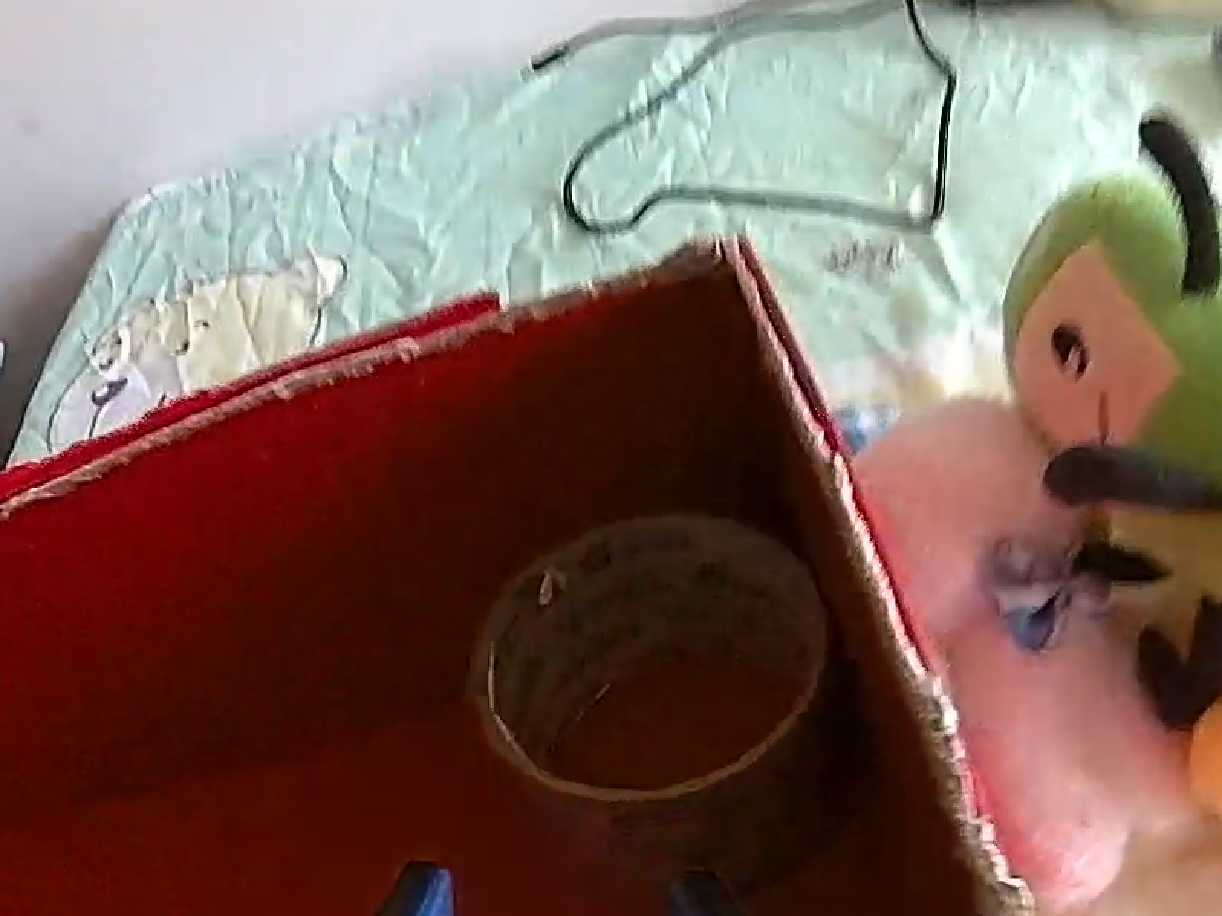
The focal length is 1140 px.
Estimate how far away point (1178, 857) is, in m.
0.249
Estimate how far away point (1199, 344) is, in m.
0.202
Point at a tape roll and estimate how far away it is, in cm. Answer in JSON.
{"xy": [633, 595], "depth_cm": 30.2}
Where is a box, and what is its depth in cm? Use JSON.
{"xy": [149, 705], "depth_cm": 31.8}
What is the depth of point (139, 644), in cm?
29.7
